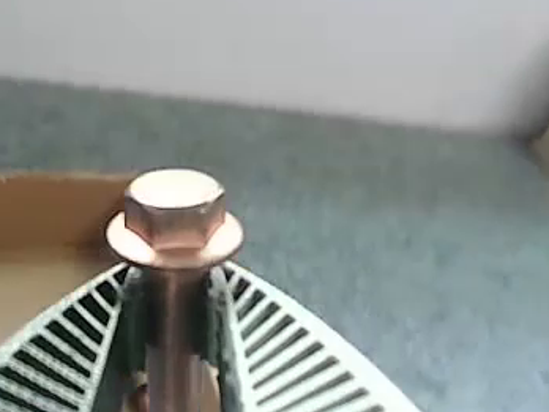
Work out how far point [330, 98] is from the camera's viewpoint.
about 59.5cm
Work out how far point [319, 120] is from the camera's viewpoint.
about 59.8cm
Work out how far point [485, 264] is from the camera's viewpoint.
about 53.1cm
Work out how far point [280, 228] is from the camera's viewpoint.
about 47.1cm
Work out how far point [32, 256] is from the camera's viewpoint.
about 37.1cm
Work out how far point [16, 272] is from the camera's viewpoint.
about 36.0cm
Find the depth of point [103, 70].
about 50.0cm
